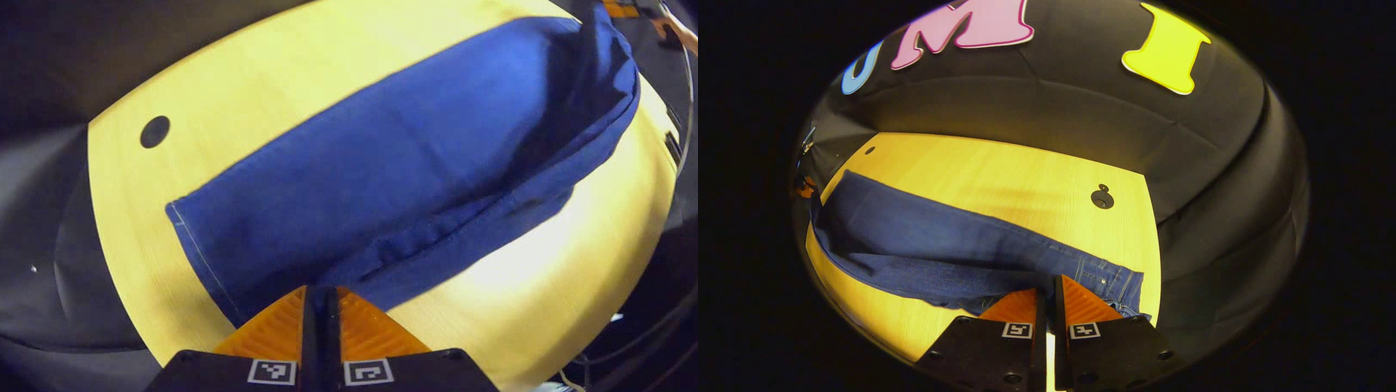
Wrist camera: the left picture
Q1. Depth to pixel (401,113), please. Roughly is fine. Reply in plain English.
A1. Pixel (401,113) appears at a camera distance of 12 inches.

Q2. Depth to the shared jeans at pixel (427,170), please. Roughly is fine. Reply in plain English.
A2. The shared jeans at pixel (427,170) appears at a camera distance of 11 inches.

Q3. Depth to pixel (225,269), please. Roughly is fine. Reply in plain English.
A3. Pixel (225,269) appears at a camera distance of 9 inches.

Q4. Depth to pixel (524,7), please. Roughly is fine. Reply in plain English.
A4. Pixel (524,7) appears at a camera distance of 16 inches.

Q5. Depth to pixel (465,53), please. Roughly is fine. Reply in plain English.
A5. Pixel (465,53) appears at a camera distance of 13 inches.

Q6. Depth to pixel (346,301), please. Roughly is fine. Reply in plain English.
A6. Pixel (346,301) appears at a camera distance of 5 inches.

